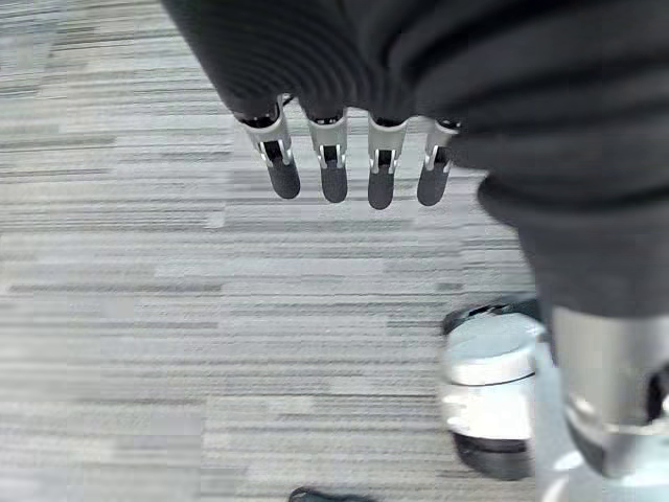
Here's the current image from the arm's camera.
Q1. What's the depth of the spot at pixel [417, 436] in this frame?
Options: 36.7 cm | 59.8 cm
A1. 59.8 cm

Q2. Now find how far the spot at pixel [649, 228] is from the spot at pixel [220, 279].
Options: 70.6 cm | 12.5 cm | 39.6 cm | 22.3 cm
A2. 70.6 cm

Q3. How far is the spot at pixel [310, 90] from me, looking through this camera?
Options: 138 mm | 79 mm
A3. 79 mm

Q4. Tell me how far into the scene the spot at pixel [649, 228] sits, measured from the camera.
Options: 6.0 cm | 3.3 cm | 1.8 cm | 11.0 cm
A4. 6.0 cm

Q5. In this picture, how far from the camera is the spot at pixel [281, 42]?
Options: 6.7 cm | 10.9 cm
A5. 6.7 cm

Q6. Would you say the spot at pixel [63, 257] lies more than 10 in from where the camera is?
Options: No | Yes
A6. Yes

